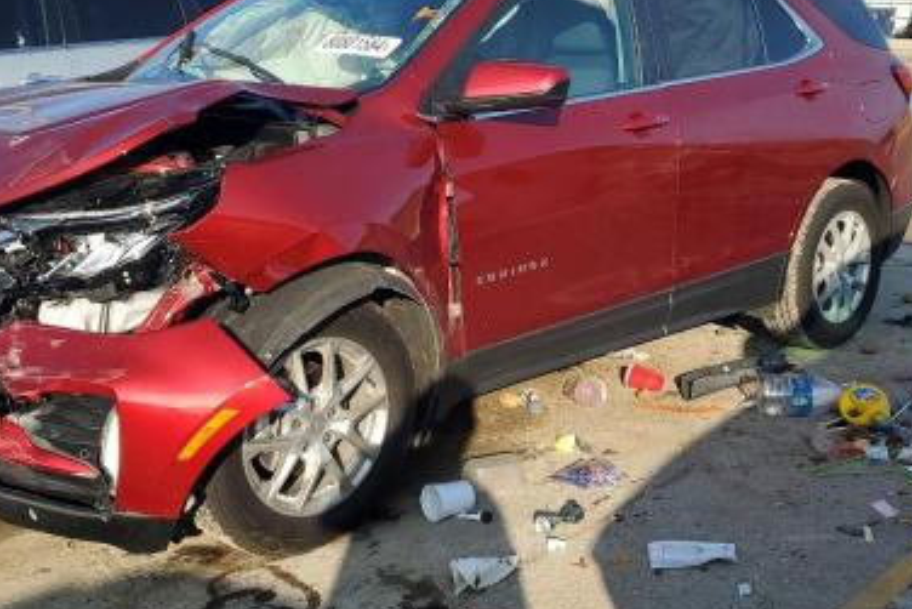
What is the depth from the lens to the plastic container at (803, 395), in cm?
506.6
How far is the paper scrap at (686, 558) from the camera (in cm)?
374.6
